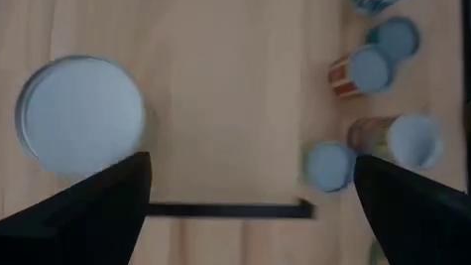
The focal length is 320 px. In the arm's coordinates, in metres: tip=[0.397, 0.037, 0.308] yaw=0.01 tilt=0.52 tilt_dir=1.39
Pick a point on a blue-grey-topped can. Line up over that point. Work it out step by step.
Blue-grey-topped can: pixel (395, 36)
Where the gripper would land: (223, 169)
Error right in the image ≈ 0.251 m
Error up in the image ≈ 0.183 m
Image right, in the arm's axes = (cos(yaw), sin(yaw)) = (cos(0.01), sin(0.01)) = (1.000, 0.010)
Image up, in the arm's axes = (-sin(yaw), cos(yaw)) = (-0.010, 1.000)
Move = error right × image right + error up × image up = 0.251 × (1.000, 0.010) + 0.183 × (-0.010, 1.000) = (0.249, 0.186) m
New position = tip + move = (0.397, 0.037) + (0.249, 0.186) = (0.646, 0.223) m
Distance to move = √(0.249² + 0.186²) = 0.311 m
Already lined up (within 0.02 m)? 0.311 ≥ 0.02, so no
